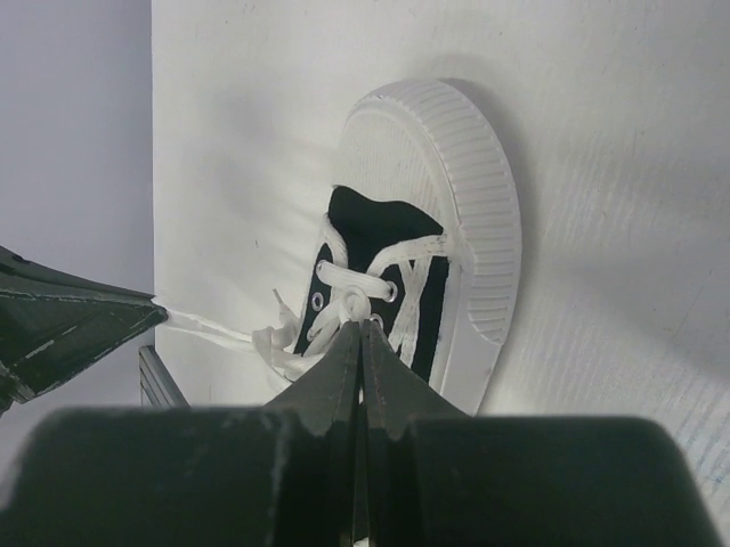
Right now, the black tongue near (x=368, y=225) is 6 centimetres from the gripper tips.
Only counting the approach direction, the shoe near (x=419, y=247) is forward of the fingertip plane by 3 centimetres.
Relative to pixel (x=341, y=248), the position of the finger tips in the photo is lower.
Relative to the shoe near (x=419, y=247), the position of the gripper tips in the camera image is lower.
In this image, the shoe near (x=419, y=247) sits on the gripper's right.
